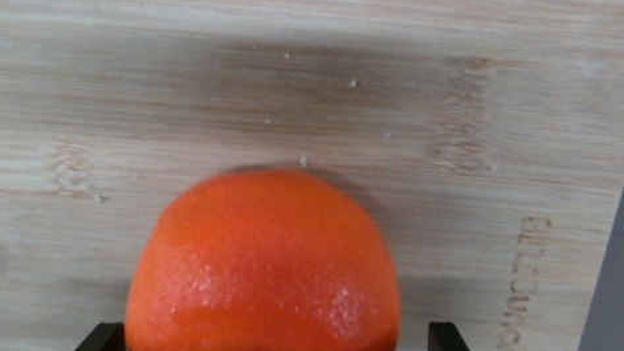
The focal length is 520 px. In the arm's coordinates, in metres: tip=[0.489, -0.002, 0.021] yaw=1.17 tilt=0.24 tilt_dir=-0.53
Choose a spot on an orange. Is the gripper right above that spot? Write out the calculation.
Orange: pixel (262, 306)
Spot straight below the gripper: (278, 333)
Offset right in the image ≈ 0.001 m
Offset up in the image ≈ 0.038 m
Image right, in the arm's axes = (cos(yaw), sin(yaw)) = (cos(1.17), sin(1.17)) = (0.390, 0.921)
Image up, in the arm's axes = (-sin(yaw), cos(yaw)) = (-0.921, 0.390)
Move = offset right * image right + offset up * image up = 0.001 * (0.390, 0.921) + 0.038 * (-0.921, 0.390) = (-0.035, 0.016) m
Goal = tip + move = (0.489, -0.002) + (-0.035, 0.016) = (0.454, 0.014) m
Length of the move = sqrt((-0.035)^2 + 0.016^2) = 0.038 m
Lined up (within 0.02 m)? 0.038 >= 0.02, so no
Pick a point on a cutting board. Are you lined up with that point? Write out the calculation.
Cutting board: pixel (101, 54)
Spot straight below the gripper: (278, 333)
Offset right in the image ≈ -0.051 m
Offset up in the image ≈ 0.088 m
Image right, in the arm's axes = (cos(yaw), sin(yaw)) = (cos(1.17), sin(1.17)) = (0.390, 0.921)
Image up, in the arm's axes = (-sin(yaw), cos(yaw)) = (-0.921, 0.390)
Move = offset right * image right + offset up * image up = -0.051 * (0.390, 0.921) + 0.088 * (-0.921, 0.390) = (-0.101, -0.013) m
Goal = tip + move = (0.489, -0.002) + (-0.101, -0.013) = (0.388, -0.015) m
Length of the move = sqrt((-0.101)^2 + (-0.013)^2) = 0.102 m
Lined up (within 0.02 m)? 0.102 >= 0.02, so no
